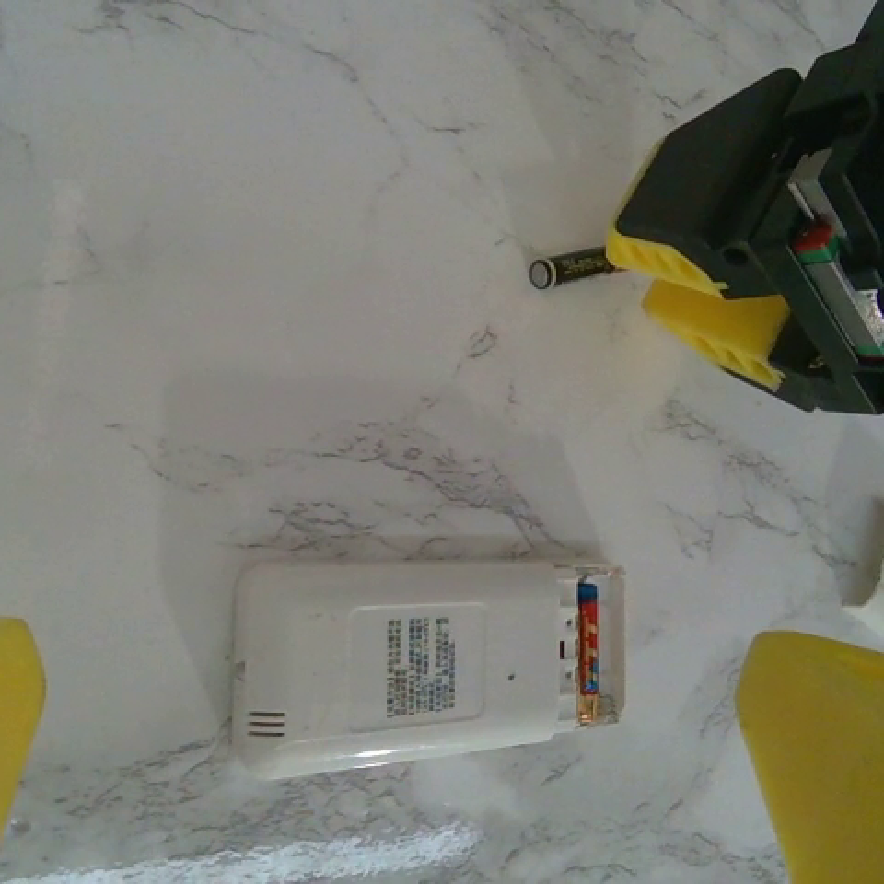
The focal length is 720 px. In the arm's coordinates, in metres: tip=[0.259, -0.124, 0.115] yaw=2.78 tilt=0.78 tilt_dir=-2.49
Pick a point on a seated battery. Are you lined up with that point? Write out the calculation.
Seated battery: at (592, 649)
Spot straight below the gripper: (208, 594)
Offset right in the image ≈ 0.117 m
Offset up in the image ≈ -0.020 m
Image right, in the arm's axes = (cos(yaw), sin(yaw)) = (cos(2.78), sin(2.78)) = (-0.935, 0.354)
Image up, in the arm's axes = (-sin(yaw), cos(yaw)) = (-0.354, -0.935)
Move = offset right × image right + offset up × image up = 0.117 × (-0.935, 0.354) + (-0.020) × (-0.354, -0.935) = (-0.102, 0.060) m
Goal = tip + move = (0.259, -0.124) + (-0.102, 0.060) = (0.157, -0.064) m
Length of the move = √((-0.102)² + 0.060²) = 0.118 m
Lined up (within 0.02 m)? 0.118 ≥ 0.02, so no
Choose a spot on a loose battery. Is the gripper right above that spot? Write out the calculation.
Loose battery: at (568, 269)
Spot straight below the gripper: (208, 594)
Offset right in the image ≈ 0.115 m
Offset up in the image ≈ 0.105 m
Image right, in the arm's axes = (cos(yaw), sin(yaw)) = (cos(2.78), sin(2.78)) = (-0.935, 0.354)
Image up, in the arm's axes = (-sin(yaw), cos(yaw)) = (-0.354, -0.935)
Move = offset right × image right + offset up × image up = 0.115 × (-0.935, 0.354) + 0.105 × (-0.354, -0.935) = (-0.145, -0.057) m
Goal = tip + move = (0.259, -0.124) + (-0.145, -0.057) = (0.114, -0.181) m
Length of the move = √((-0.145)² + (-0.057)²) = 0.156 m
Lined up (within 0.02 m)? 0.156 ≥ 0.02, so no
